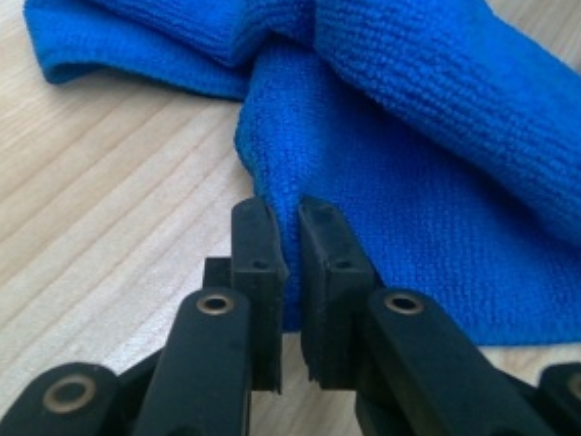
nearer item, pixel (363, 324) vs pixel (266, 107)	pixel (363, 324)
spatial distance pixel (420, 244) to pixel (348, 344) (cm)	3.7
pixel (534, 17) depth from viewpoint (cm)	17.9
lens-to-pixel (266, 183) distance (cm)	10.0
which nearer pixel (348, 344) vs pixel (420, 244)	pixel (348, 344)
